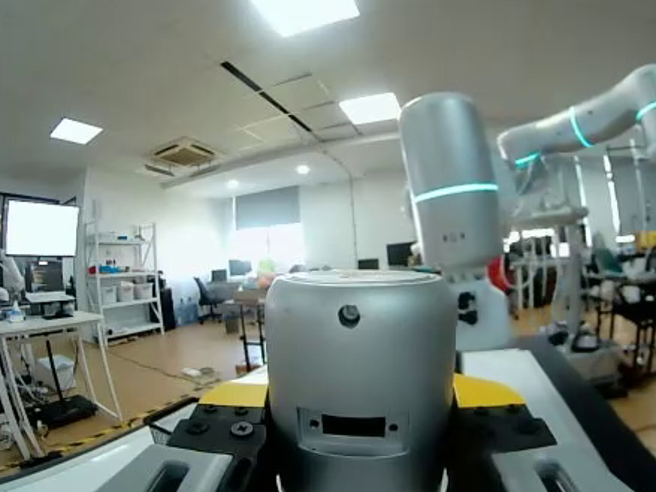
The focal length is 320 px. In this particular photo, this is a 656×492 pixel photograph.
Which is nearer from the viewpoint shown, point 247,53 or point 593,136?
point 593,136

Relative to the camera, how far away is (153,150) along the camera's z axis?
3742 mm

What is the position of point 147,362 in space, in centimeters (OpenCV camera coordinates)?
(-204.4, 127.7, 293.9)

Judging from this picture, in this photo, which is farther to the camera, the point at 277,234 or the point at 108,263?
the point at 277,234

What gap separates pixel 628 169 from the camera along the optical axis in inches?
117.17

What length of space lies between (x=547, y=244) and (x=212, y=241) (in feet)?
19.282

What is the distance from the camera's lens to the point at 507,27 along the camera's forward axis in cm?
170.2

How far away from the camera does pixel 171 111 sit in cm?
284.7

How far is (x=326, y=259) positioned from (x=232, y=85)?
3.181 metres

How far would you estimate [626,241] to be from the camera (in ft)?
10.316

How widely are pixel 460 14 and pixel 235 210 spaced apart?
492.0 centimetres

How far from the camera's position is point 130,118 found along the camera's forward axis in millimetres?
2795

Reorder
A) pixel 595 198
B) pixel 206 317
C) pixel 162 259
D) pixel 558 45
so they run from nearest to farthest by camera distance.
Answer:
1. pixel 558 45
2. pixel 595 198
3. pixel 162 259
4. pixel 206 317

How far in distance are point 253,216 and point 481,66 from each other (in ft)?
14.271

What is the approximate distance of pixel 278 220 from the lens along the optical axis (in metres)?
5.392

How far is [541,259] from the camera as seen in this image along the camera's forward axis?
3952mm

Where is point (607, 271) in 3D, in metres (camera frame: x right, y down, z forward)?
(2.052, 0.204, 1.665)
